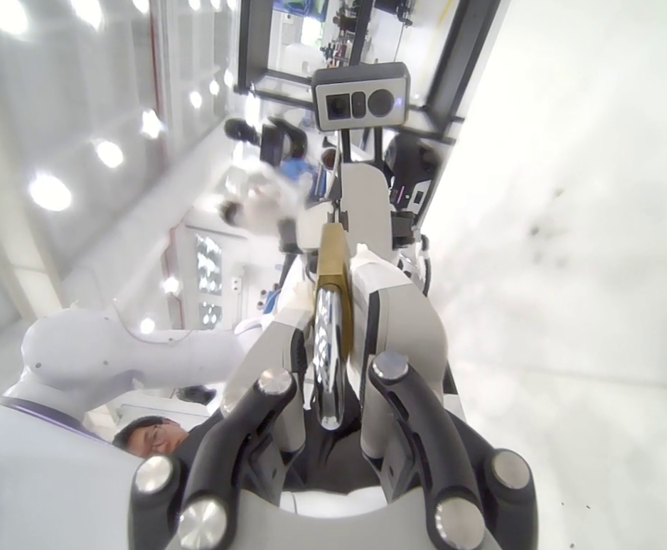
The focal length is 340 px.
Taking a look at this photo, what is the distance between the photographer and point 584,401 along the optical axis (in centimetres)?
19.4

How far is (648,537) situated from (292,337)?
0.195 m

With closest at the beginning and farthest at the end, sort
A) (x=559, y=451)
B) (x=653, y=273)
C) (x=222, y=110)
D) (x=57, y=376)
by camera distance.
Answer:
(x=653, y=273) < (x=559, y=451) < (x=57, y=376) < (x=222, y=110)

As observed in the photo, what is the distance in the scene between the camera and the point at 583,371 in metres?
0.199

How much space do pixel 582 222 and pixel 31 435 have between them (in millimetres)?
496

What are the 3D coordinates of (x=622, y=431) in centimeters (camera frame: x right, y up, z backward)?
(15.3, -8.2, -16.5)

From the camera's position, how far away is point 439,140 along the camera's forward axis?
1218 mm

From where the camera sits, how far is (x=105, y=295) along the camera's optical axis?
4.322 meters

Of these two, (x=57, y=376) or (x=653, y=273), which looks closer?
(x=653, y=273)

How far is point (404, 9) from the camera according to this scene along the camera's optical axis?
3.787m

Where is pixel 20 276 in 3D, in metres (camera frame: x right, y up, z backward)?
(-3.177, -0.006, -3.378)

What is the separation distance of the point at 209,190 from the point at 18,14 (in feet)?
9.189

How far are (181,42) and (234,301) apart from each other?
367.2 cm

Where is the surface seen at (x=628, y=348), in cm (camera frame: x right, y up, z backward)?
(15.9, -3.9, -17.3)

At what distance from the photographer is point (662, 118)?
179 mm

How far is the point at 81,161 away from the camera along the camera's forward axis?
12.396 ft

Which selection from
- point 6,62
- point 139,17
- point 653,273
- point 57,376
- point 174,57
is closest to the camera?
point 653,273

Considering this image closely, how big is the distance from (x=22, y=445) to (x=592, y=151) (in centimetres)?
52.1

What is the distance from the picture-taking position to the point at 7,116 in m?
2.861

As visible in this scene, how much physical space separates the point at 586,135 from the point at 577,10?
0.123 m

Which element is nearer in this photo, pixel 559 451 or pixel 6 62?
pixel 559 451

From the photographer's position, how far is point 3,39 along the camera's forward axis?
8.653 feet

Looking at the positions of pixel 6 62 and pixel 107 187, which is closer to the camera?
pixel 6 62
